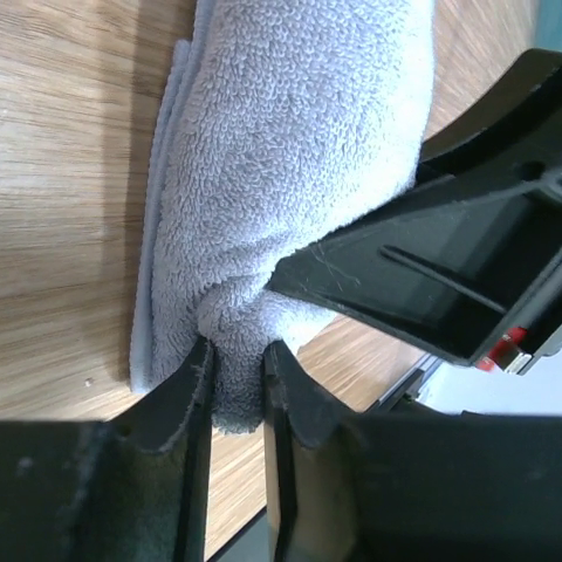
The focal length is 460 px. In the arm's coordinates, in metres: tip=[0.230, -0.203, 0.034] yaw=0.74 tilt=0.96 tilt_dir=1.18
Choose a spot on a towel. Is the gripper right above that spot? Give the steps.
Towel: at (293, 117)
Spot straight below the gripper: (178, 310)
Offset right in the picture ≈ 0.010 m
Offset up in the picture ≈ 0.069 m
Picture right, in the arm's axes = (cos(yaw), sin(yaw)) = (cos(0.74), sin(0.74)) = (0.738, 0.674)
Picture up, in the arm's axes = (-sin(yaw), cos(yaw)) = (-0.674, 0.738)
Move = offset right × picture right + offset up × picture up = 0.010 × (0.738, 0.674) + 0.069 × (-0.674, 0.738) = (-0.039, 0.058) m
Goal = tip + move = (0.230, -0.203) + (-0.039, 0.058) = (0.191, -0.145) m
Length of the move = √((-0.039)² + 0.058²) = 0.070 m
Lined up (within 0.02 m)? 0.070 ≥ 0.02, so no
